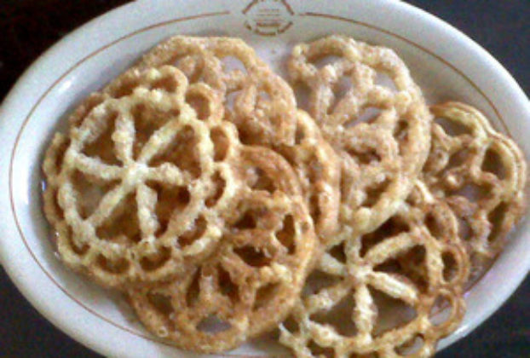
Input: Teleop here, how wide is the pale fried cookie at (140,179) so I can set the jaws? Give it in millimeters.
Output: 85 millimeters
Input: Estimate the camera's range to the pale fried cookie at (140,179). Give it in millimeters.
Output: 368 millimeters
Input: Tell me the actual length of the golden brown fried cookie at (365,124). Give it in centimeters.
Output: 7.0 centimeters
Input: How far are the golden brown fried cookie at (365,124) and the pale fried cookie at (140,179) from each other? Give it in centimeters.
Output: 8.7 centimeters
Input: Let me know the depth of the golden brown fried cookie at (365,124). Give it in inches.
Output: 14.8 inches
